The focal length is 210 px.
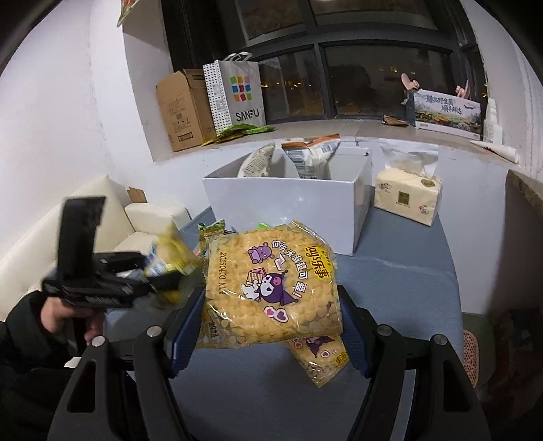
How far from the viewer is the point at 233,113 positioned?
83.0cm

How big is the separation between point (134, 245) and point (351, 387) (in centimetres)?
119.3

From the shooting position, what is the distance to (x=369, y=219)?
357 millimetres

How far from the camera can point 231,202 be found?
36.6cm

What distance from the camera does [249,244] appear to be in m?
0.116

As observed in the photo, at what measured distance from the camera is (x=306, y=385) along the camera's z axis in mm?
160

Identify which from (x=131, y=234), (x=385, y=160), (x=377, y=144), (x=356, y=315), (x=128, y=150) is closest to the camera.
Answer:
(x=356, y=315)

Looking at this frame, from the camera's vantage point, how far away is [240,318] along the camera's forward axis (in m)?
0.091

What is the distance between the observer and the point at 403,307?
0.201m

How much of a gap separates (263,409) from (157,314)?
20.5 cm

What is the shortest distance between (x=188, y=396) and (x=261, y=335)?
6.63 inches

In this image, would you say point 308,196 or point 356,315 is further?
point 308,196

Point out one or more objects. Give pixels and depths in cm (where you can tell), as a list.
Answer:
- cream sofa [40,249]
- round yellow cartoon snack pack [272,288]: 9.7 cm
- white box [282,204]: 30.6 cm
- tissue pack [407,197]: 31.4 cm

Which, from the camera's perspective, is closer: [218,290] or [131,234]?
[218,290]

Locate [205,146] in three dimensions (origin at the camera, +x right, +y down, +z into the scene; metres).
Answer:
(-0.257, -0.363, 0.777)

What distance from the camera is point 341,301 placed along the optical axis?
0.297 ft

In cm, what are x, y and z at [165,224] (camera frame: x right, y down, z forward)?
(-50.3, -4.8, 93.8)

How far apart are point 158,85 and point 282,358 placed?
1.126 m
